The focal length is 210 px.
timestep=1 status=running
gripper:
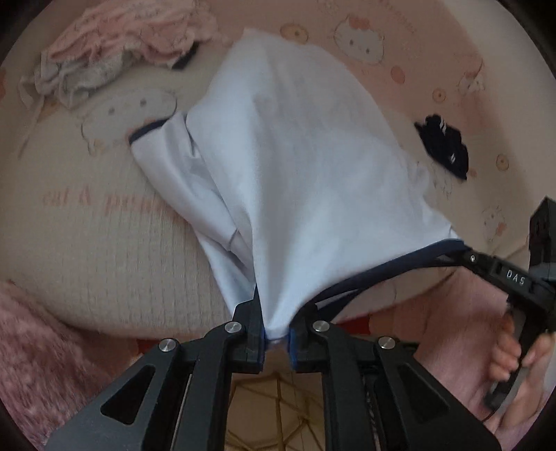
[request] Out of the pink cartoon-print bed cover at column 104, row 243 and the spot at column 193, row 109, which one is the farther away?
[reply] the spot at column 193, row 109
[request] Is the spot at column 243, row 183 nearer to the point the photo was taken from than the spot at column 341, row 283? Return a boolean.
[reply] false
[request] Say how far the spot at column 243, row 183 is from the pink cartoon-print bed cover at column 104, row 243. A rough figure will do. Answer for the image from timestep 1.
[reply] They're about 13 cm apart.
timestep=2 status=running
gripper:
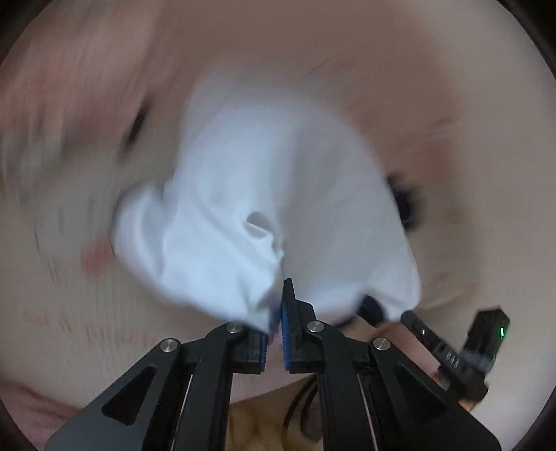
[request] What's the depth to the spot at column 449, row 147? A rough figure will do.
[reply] I'd estimate 53 cm.
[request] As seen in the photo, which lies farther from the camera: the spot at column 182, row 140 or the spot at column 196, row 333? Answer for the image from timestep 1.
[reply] That would be the spot at column 182, row 140.
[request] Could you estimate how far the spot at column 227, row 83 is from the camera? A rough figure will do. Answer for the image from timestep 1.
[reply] About 19 cm from the camera.
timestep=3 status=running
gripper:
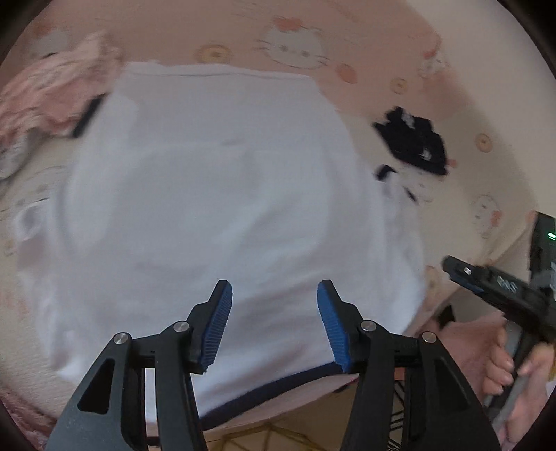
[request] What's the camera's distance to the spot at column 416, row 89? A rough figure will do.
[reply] It's roughly 47 cm from the lens.
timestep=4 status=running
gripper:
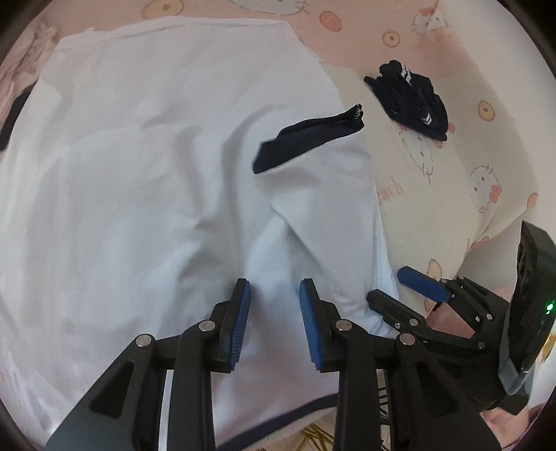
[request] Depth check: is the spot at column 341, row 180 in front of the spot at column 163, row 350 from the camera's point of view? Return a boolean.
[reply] false
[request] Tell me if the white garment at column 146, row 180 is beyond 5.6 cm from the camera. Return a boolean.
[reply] true
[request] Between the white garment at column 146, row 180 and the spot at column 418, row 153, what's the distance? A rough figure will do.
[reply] Somewhere around 38 cm.
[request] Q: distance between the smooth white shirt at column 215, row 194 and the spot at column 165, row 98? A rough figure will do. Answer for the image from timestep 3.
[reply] Close to 21 cm.
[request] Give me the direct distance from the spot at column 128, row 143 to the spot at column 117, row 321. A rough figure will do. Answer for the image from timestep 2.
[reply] roughly 22 cm
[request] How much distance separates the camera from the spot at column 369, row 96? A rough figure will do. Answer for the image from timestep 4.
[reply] About 27 cm.
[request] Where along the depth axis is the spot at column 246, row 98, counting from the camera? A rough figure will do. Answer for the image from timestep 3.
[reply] 31 cm, roughly.
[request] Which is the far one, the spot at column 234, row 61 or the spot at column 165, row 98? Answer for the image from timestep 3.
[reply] The spot at column 234, row 61.
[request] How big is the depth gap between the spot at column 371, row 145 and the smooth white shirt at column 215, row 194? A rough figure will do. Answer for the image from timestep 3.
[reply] The spot at column 371, row 145 is farther by 15 cm.
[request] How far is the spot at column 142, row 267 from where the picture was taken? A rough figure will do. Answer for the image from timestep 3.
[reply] Looks like 16 cm.
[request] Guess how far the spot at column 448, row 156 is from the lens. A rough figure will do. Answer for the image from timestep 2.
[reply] Looks like 54 cm.
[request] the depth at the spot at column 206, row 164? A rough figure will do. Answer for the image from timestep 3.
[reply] About 23 cm.
